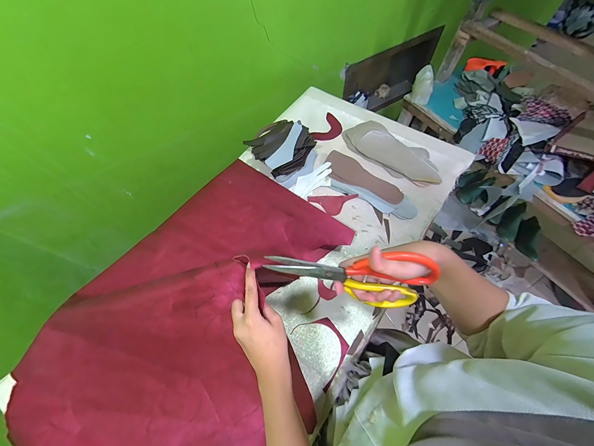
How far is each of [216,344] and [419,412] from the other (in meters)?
0.357

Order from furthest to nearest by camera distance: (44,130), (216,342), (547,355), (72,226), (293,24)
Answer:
(72,226) → (293,24) → (44,130) → (216,342) → (547,355)

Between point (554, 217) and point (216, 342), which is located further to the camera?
point (554, 217)

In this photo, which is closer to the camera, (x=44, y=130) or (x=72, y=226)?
(x=44, y=130)

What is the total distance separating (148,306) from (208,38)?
2.721 ft

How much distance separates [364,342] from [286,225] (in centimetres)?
33.1

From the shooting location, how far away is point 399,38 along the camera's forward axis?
1.238 meters

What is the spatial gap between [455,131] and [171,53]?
3.413 feet

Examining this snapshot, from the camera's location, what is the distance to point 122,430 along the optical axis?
1.581ft

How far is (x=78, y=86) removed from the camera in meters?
0.747

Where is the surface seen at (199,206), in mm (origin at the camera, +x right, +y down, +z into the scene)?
(-292, -49, 749)

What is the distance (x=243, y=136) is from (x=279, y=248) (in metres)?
0.681

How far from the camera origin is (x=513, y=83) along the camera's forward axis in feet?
3.232

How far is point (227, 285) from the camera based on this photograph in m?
0.410

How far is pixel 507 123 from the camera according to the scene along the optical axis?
2.753ft

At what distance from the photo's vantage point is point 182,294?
425 mm

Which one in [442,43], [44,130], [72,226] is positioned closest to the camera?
[44,130]

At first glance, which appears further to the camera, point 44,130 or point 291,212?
point 44,130

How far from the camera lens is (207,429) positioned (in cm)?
48.3

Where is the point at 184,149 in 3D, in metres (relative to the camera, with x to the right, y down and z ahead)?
(-0.474, -0.313, 1.060)

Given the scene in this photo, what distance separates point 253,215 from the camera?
2.290 feet

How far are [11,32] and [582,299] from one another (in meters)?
2.031

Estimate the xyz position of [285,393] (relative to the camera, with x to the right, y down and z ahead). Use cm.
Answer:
(-1.5, 21.6, 31.7)
